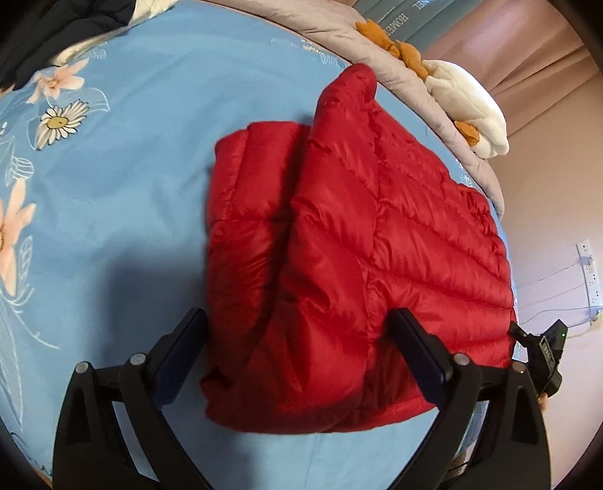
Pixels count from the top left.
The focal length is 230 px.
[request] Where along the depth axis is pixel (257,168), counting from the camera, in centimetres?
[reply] 12.0
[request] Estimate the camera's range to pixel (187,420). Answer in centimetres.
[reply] 8.9
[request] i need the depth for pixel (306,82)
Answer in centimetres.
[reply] 27.0
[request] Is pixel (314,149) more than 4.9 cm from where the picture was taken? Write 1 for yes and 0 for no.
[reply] 1
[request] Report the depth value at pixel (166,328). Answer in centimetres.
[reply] 10.4
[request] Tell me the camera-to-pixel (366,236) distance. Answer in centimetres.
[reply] 10.6
